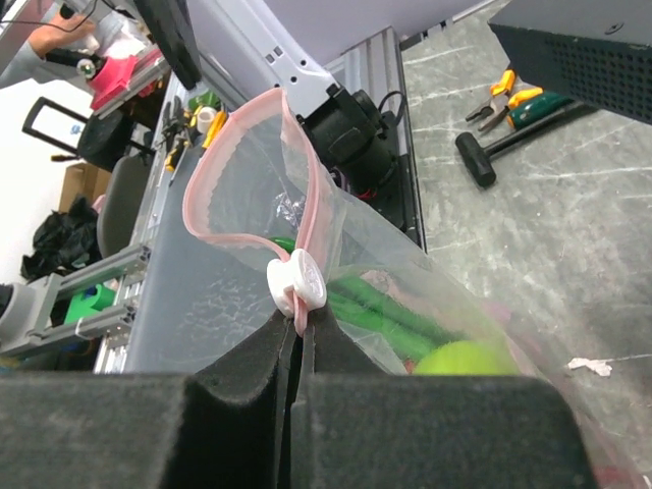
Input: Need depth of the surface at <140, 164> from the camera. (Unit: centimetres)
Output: I'd say 112.6 cm.
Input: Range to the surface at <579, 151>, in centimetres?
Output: Looks like 44.2 cm.
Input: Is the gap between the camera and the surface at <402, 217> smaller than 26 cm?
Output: No.
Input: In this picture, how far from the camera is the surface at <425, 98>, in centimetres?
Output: Close to 60.3 cm.
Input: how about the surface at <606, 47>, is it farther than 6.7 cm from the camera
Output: Yes.
